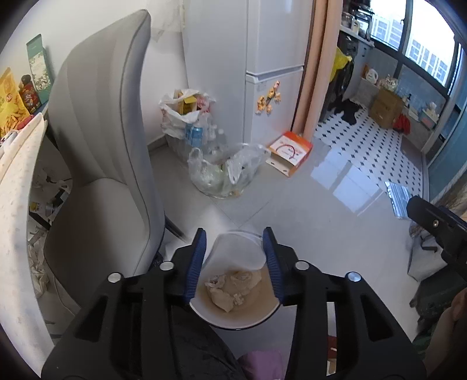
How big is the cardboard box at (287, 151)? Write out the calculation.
Physical span ≈ 21.7 cm
Endpoints: (273, 142), (303, 162)
Apparent span = √((303 - 273)² + (162 - 142)²) = 36 px
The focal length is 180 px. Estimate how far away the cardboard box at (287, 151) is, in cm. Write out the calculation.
Depth = focal length × physical span / apparent span = 180 × 21.7 / 36 = 108.5 cm
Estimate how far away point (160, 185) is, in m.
1.008
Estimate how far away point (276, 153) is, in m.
1.017
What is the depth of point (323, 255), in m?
0.775
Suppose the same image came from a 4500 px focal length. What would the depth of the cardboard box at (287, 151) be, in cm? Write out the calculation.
Depth = focal length × physical span / apparent span = 4500 × 21.7 / 36 = 2712.5 cm
